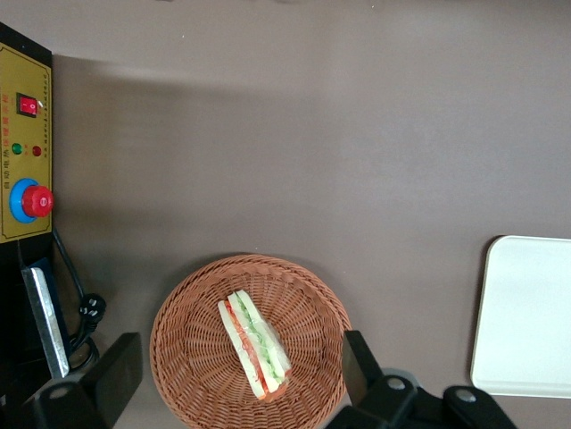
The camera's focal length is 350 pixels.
Camera distance of the sandwich at (256, 345)? Reply in plain English. -> In camera coordinates, the sandwich at (256, 345) has a depth of 45.8 cm.
Find the depth of the basket at (184, 358). Reply in plain English. -> From the viewpoint of this photo, the basket at (184, 358) is 53.2 cm away.
What's the depth of the surface at (199, 286) in this frame? Reply in plain English. -> The surface at (199, 286) appears at a camera distance of 50.2 cm.
